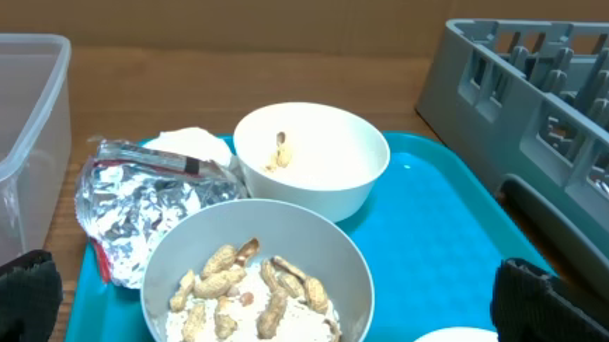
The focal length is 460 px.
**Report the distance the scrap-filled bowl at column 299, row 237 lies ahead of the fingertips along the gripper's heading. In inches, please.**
5.9

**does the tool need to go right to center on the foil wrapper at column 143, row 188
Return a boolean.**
false

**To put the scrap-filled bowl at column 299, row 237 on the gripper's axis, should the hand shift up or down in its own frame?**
down

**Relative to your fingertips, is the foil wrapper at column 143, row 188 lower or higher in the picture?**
higher

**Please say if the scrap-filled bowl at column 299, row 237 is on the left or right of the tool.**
right

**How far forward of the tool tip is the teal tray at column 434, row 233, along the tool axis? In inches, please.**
7.8

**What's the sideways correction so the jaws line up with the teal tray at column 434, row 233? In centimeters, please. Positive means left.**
-11.9

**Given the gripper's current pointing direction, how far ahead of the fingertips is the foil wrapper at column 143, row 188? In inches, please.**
6.7

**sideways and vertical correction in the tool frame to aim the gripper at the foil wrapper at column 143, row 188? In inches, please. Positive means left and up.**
(3.3, -3.8)

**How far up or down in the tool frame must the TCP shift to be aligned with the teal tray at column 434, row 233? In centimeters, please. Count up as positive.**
-16.0

